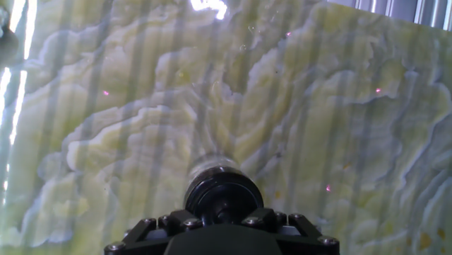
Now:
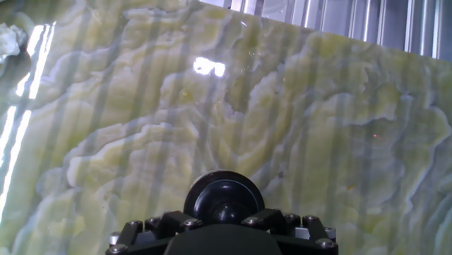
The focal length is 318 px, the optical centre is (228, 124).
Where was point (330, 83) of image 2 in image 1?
[333, 60]
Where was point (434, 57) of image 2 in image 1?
[445, 29]
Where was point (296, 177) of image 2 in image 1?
[294, 157]
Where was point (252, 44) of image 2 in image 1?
[252, 17]
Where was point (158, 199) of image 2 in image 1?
[158, 181]
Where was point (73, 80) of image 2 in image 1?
[63, 62]
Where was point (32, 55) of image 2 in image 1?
[17, 35]
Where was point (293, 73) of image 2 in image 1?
[294, 49]
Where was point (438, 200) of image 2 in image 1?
[431, 177]
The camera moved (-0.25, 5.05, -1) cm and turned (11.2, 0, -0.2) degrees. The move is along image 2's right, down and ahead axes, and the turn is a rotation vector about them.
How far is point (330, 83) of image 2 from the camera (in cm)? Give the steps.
Same point in image 1: (333, 60)
Lens distortion: small
Corrected for the turn = (333, 60) rotated by (-11.2, 0, 0.2) degrees = (331, 123)
Parallax in y = 123 − 83 = 40 px
Pixels from centre = 123 − 124 = -1 px
Depth = (focal length × move down − pixels from centre × move ahead) / parallax = (318 × 5.05 − (-1) × (-1)) / 40 = (1605.9 − 1) / 40 = 1604.9 / 40 = 40.1 cm
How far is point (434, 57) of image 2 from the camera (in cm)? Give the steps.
Same point in image 1: (445, 29)
Lens distortion: small
Corrected for the turn = (445, 29) rotated by (-11.2, 0, 0.2) degrees = (437, 94)
Parallax in y = 94 − 57 = 37 px
Pixels from centre = 94 − 124 = -30 px
Depth = (focal length × move down − pixels from centre × move ahead) / parallax = (318 × 5.05 − (-30) × (-1)) / 37 = (1605.9 − 30) / 37 = 1575.9 / 37 = 42.6 cm
